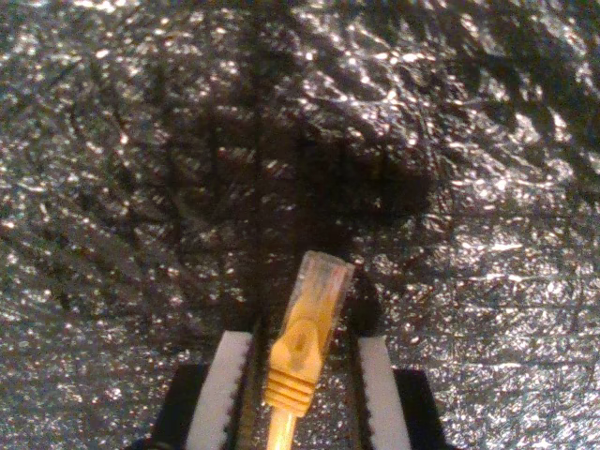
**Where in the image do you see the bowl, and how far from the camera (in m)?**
not found

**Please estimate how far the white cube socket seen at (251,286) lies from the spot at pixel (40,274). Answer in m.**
not visible

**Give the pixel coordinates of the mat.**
(140,142)

